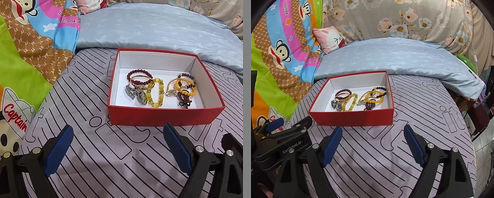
**Question:** Farther one, the light blue pillow at (156, 27) or the silver watch at (135, 94)?
**Answer:** the light blue pillow

**Question:** depth from camera for the red box at (164, 117)
A rough figure will do.
**Answer:** about 20 centimeters

**Question:** Given point (136, 170) and point (55, 5), return the one closer to the camera.
**Answer:** point (136, 170)

**Question:** What is the depth value of point (92, 155)? A rough figure will do.
**Answer:** about 20 centimeters

**Question:** Report the depth value at point (166, 70). A rough figure will do.
**Answer:** about 34 centimeters

**Question:** If you stretched a string from the red box at (164, 117) straight to the silver watch at (135, 94), how long would it be? A rough figure will do.
**Answer:** about 10 centimeters

**Question:** At what distance from the camera does point (43, 140) appear? A rough figure will do.
**Answer:** about 21 centimeters

**Question:** What's nearer the camera in this picture, point (149, 18) or point (62, 165)?
**Answer:** point (62, 165)

